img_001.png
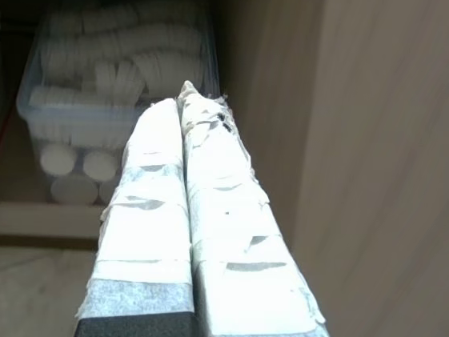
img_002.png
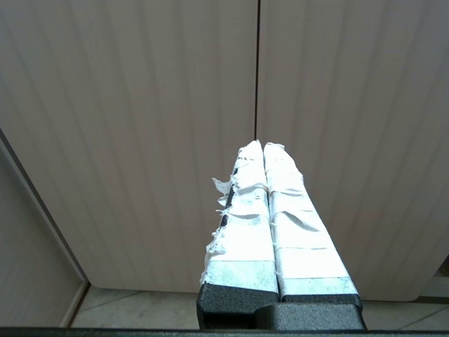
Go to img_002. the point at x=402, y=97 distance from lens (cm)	41.3
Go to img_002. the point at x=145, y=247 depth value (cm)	66.0
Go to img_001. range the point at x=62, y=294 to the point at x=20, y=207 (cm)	16.1
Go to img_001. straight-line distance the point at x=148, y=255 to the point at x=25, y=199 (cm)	80.7
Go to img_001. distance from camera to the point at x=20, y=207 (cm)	81.0
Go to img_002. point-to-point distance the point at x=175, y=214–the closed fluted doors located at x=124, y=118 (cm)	21.5
